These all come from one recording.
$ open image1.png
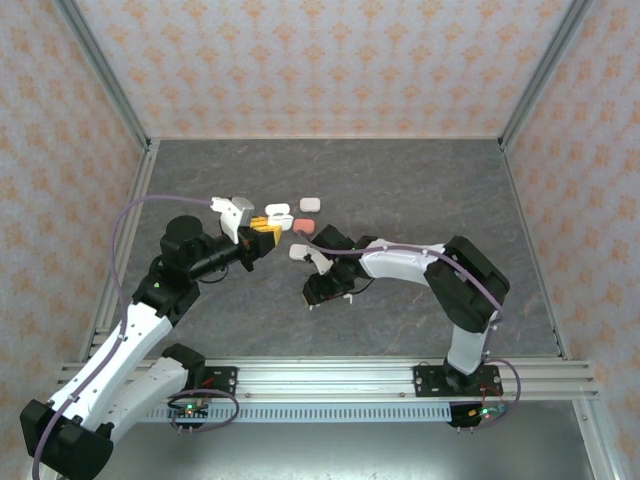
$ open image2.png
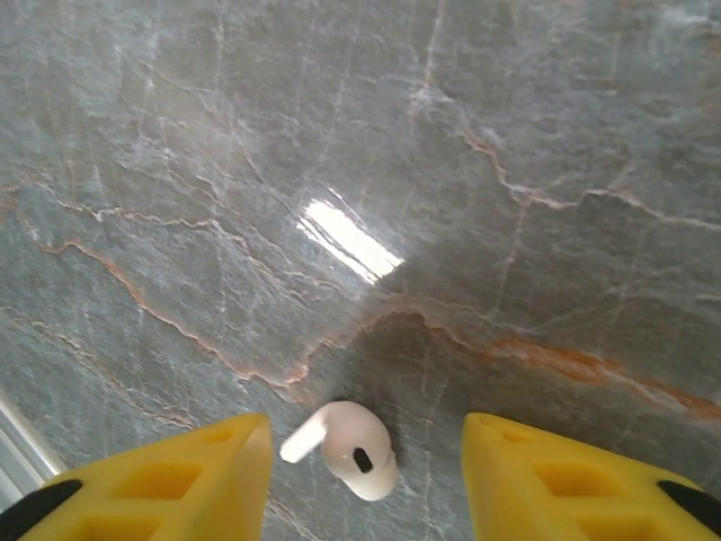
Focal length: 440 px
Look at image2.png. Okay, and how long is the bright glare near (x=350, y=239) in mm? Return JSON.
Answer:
{"result_mm": 24}
